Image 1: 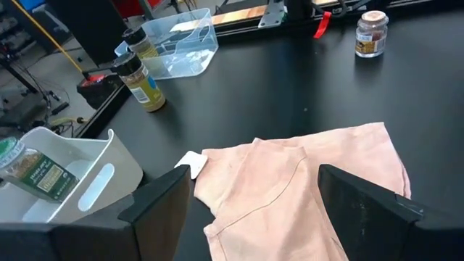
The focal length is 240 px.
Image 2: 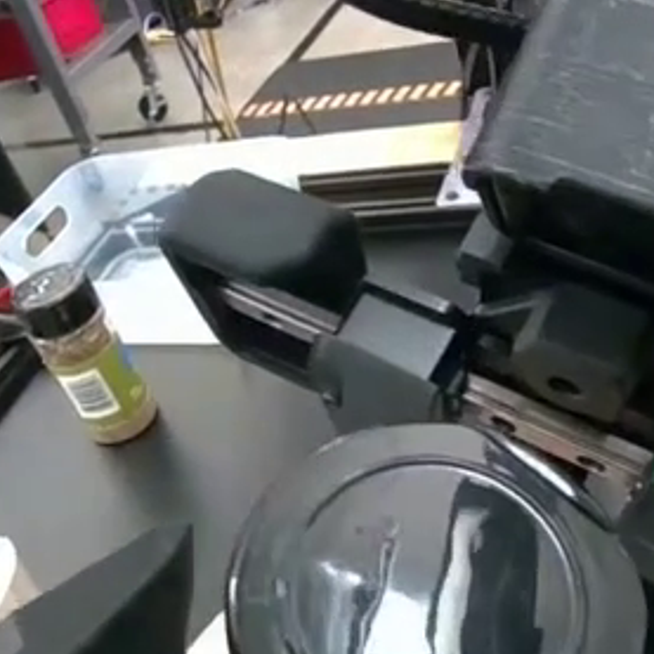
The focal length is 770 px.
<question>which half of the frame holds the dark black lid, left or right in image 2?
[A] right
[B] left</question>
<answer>A</answer>
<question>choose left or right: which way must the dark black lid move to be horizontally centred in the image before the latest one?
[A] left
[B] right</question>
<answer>B</answer>
